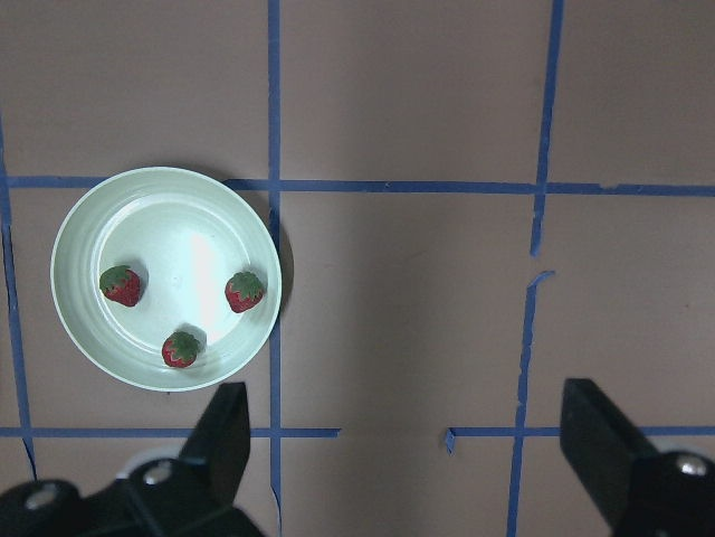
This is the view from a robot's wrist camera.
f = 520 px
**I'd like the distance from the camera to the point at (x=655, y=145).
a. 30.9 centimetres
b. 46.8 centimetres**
b. 46.8 centimetres

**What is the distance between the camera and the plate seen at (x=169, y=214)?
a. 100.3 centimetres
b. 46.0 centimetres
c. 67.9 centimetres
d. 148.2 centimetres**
b. 46.0 centimetres

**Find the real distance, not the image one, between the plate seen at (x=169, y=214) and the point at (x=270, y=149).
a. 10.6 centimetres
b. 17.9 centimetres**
a. 10.6 centimetres

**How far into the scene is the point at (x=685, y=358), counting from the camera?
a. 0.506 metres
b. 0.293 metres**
a. 0.506 metres

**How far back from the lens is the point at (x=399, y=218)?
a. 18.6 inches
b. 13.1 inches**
a. 18.6 inches

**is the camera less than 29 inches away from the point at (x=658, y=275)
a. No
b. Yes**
b. Yes

